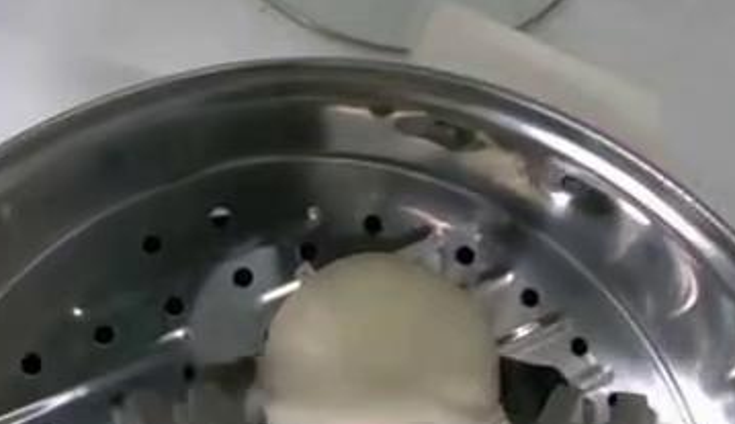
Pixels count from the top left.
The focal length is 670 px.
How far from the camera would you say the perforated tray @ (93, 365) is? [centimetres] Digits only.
24

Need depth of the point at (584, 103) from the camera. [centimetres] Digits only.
42

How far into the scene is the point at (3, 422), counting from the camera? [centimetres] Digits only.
21

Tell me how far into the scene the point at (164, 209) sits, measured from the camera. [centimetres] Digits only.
23

